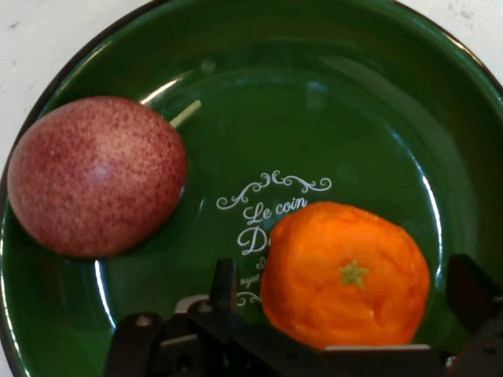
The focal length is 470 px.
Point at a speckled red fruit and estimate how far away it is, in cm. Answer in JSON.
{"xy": [93, 177], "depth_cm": 16.3}
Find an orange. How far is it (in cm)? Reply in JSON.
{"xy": [346, 272], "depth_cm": 16.9}
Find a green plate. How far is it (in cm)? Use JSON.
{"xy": [354, 101], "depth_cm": 22.7}
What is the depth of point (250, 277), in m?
0.216
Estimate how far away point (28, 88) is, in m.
0.230
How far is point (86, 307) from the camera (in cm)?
21.0
